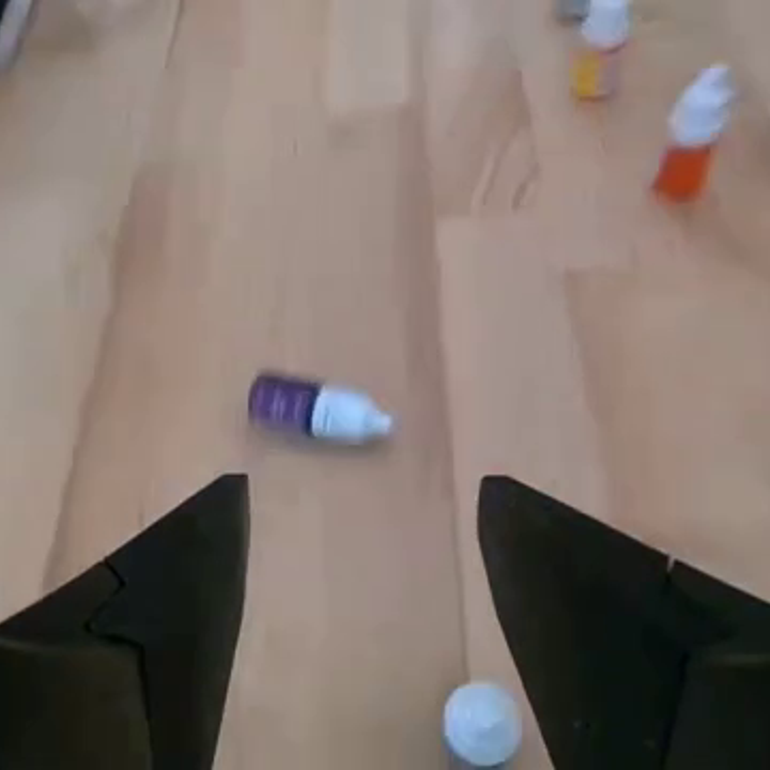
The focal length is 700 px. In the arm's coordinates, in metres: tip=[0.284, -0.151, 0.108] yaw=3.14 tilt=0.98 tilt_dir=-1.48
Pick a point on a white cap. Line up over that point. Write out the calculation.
White cap: at (482, 724)
Spot straight below the gripper: (396, 689)
Gap right in the image ≈ 0.021 m
Gap up in the image ≈ -0.017 m
Image right, in the arm's axes = (cos(yaw), sin(yaw)) = (cos(3.14), sin(3.14)) = (-1.000, 0.002)
Image up, in the arm's axes = (-sin(yaw), cos(yaw)) = (-0.002, -1.000)
Move = gap right × image right + gap up × image up = 0.021 × (-1.000, 0.002) + (-0.017) × (-0.002, -1.000) = (-0.021, 0.017) m
Goal = tip + move = (0.284, -0.151) + (-0.021, 0.017) = (0.263, -0.134) m
Distance to move = √((-0.021)² + 0.017²) = 0.027 m
Lined up to begin with (within 0.02 m)? 0.027 ≥ 0.02, so no
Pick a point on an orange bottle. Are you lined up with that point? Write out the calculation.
Orange bottle: at (700, 114)
Spot straight below the gripper: (396, 689)
Gap right in the image ≈ 0.125 m
Gap up in the image ≈ 0.176 m
Image right, in the arm's axes = (cos(yaw), sin(yaw)) = (cos(3.14), sin(3.14)) = (-1.000, 0.002)
Image up, in the arm's axes = (-sin(yaw), cos(yaw)) = (-0.002, -1.000)
Move = gap right × image right + gap up × image up = 0.125 × (-1.000, 0.002) + 0.176 × (-0.002, -1.000) = (-0.125, -0.176) m
Goal = tip + move = (0.284, -0.151) + (-0.125, -0.176) = (0.159, -0.327) m
Distance to move = √((-0.125)² + (-0.176)²) = 0.216 m
Lined up (within 0.02 m)? 0.216 ≥ 0.02, so no
